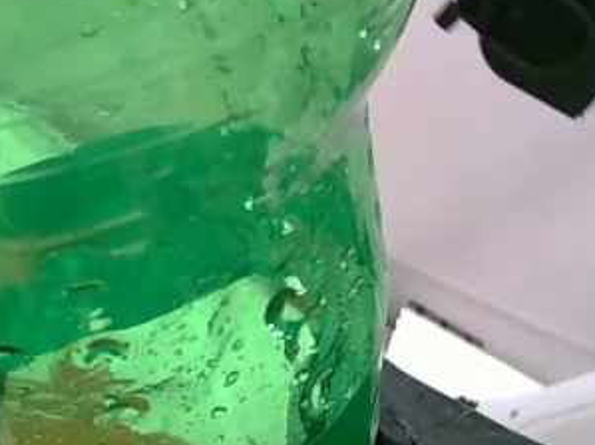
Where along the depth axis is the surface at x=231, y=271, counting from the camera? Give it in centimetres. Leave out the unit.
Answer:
7.0
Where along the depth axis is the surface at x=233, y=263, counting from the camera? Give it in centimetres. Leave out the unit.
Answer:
7.0
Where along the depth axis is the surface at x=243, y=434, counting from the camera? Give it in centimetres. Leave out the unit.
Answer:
7.5
